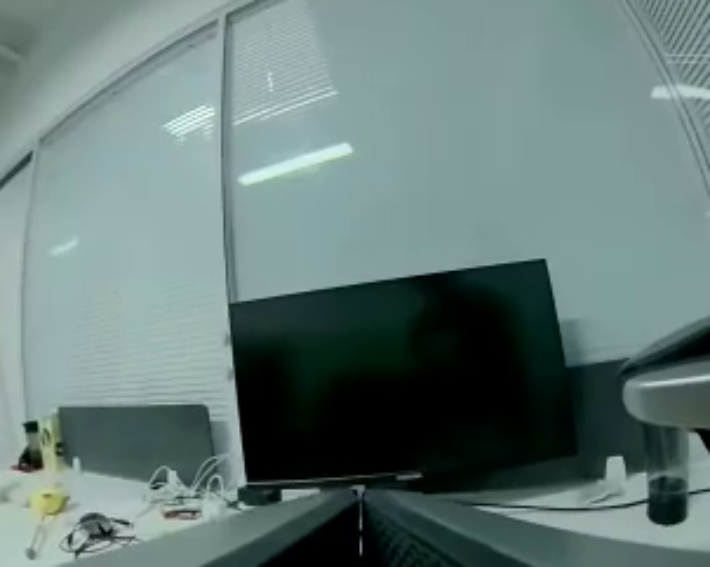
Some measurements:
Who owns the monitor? Can't tell from the photo.
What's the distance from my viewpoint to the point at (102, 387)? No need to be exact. 109 centimeters
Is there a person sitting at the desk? No, nobody is sitting at the desk.
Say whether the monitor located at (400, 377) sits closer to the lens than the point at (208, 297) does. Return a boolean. True
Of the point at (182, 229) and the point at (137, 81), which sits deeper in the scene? The point at (137, 81)
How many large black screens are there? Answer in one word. One
